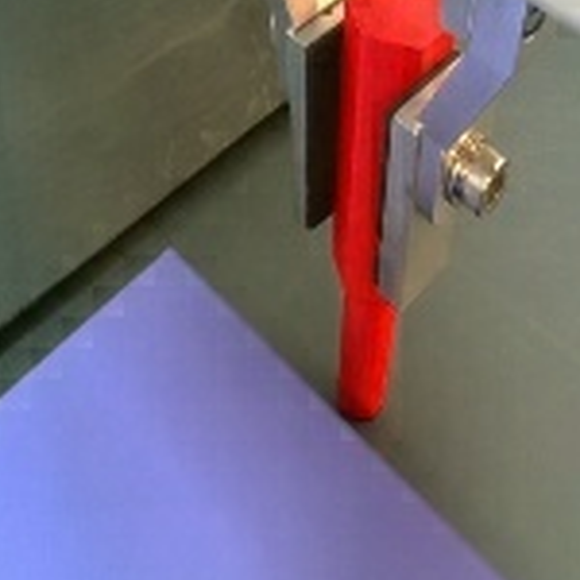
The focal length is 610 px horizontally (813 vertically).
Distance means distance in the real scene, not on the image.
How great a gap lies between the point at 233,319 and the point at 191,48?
138mm

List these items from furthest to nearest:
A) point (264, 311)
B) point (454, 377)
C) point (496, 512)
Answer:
point (264, 311) → point (454, 377) → point (496, 512)

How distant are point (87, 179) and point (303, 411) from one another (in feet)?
0.457

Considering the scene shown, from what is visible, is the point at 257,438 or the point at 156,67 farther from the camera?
the point at 156,67

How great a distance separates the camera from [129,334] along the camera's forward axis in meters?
0.145

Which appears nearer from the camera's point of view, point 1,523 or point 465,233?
point 1,523

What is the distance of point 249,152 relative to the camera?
270mm

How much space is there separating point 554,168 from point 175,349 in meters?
0.181

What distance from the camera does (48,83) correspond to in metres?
0.229

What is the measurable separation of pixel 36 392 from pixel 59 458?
1.6 centimetres

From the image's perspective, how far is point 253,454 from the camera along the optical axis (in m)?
0.125

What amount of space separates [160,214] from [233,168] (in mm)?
35

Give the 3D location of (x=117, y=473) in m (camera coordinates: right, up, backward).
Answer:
(-0.035, -0.028, -0.125)

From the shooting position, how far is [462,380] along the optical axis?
0.197 metres

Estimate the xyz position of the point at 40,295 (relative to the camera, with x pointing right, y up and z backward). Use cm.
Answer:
(-8.9, -0.2, -22.4)

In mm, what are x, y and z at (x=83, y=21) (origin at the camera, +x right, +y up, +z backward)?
(-77, 75, -236)

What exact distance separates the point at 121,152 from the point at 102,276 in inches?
1.43

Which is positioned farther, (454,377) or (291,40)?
(454,377)

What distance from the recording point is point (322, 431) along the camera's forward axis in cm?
12.6

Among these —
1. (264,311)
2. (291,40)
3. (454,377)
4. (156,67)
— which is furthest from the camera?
(156,67)

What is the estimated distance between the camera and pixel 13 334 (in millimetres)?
224

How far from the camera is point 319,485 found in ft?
0.393

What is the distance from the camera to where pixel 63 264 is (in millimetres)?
227
